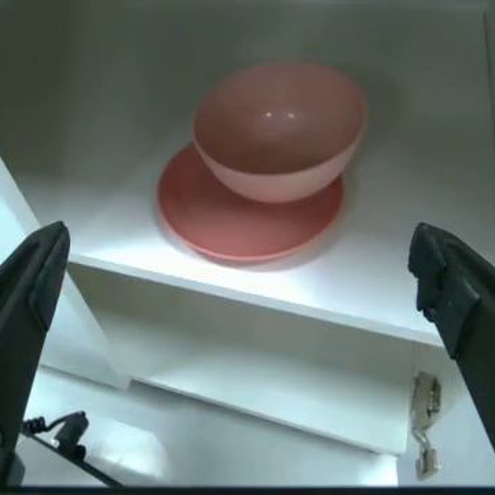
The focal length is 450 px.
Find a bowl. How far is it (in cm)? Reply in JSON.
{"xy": [278, 124], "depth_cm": 42.1}
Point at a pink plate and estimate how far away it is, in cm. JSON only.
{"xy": [233, 227], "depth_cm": 38.6}
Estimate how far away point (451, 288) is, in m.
0.104
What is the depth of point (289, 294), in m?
0.358
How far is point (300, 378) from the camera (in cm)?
60.5
